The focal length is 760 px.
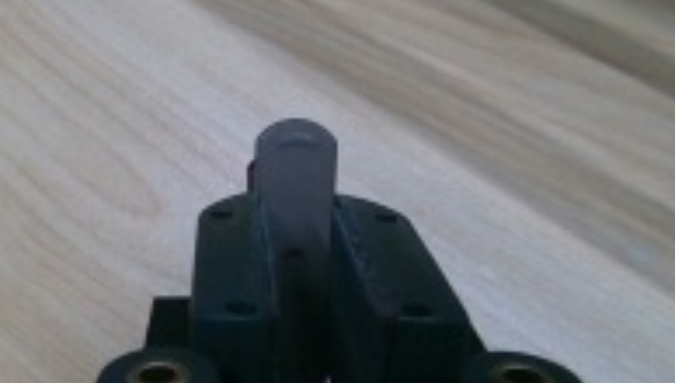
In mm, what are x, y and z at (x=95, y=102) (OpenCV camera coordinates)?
(-51, -19, 155)

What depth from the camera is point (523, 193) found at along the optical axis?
0.148m

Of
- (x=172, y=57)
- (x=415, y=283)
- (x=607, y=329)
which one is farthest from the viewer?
(x=172, y=57)

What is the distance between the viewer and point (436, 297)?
8.0 cm

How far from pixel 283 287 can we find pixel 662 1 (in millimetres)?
127

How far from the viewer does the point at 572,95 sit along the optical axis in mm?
163

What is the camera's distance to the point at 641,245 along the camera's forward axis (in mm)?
143

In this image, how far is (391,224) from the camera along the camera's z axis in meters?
0.096

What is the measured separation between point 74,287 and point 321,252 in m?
0.057

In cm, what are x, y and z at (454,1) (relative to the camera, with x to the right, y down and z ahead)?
(2.5, -4.2, 17.7)

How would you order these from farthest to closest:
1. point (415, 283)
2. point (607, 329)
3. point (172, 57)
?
point (172, 57) > point (607, 329) > point (415, 283)

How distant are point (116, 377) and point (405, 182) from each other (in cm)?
8.9

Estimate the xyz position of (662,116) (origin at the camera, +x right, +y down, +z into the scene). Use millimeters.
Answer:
(64, -15, 161)

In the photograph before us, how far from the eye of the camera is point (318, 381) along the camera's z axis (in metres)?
0.094

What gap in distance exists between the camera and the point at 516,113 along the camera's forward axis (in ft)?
0.523

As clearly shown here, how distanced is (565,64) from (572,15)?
0.015 meters

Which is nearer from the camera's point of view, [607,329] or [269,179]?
[269,179]

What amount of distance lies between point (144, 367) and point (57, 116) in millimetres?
98

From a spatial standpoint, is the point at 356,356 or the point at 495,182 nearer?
the point at 356,356

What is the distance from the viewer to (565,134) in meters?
0.157

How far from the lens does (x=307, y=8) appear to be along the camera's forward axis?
0.174 metres

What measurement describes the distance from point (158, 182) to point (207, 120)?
18 millimetres

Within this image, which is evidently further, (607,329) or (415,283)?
(607,329)
